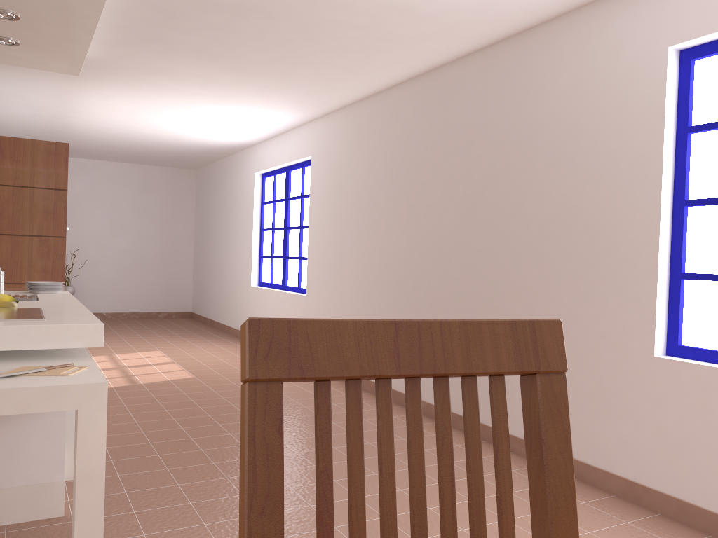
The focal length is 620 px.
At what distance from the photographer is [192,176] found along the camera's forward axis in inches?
411

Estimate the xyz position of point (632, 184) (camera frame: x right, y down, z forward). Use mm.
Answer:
(1327, -409, 3013)

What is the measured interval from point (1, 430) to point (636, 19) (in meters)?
3.37

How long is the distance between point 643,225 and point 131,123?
563cm

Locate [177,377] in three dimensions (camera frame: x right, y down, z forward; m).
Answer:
(-1.60, 0.96, 5.48)

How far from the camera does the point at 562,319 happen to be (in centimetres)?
338

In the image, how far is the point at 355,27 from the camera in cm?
373

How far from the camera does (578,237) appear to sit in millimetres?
3299

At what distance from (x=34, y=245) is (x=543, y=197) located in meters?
4.10

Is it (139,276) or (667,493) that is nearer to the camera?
(667,493)

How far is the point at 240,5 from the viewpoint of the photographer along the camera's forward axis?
3466 mm

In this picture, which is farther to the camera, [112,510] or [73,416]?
[73,416]

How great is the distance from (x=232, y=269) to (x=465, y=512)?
6.32 metres

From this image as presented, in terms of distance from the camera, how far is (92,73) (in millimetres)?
4905

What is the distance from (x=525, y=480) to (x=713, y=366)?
3.58 ft

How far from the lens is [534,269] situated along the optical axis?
357 cm

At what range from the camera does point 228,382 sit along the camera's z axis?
5.35m

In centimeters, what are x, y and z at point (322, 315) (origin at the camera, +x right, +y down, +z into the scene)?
(-35, 45, 602)

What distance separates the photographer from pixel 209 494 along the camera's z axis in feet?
9.42

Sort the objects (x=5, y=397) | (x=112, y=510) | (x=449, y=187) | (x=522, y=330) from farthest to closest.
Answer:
(x=449, y=187)
(x=112, y=510)
(x=5, y=397)
(x=522, y=330)

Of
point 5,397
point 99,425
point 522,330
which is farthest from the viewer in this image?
point 99,425

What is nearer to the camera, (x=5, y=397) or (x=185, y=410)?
(x=5, y=397)

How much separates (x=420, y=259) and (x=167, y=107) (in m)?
3.08
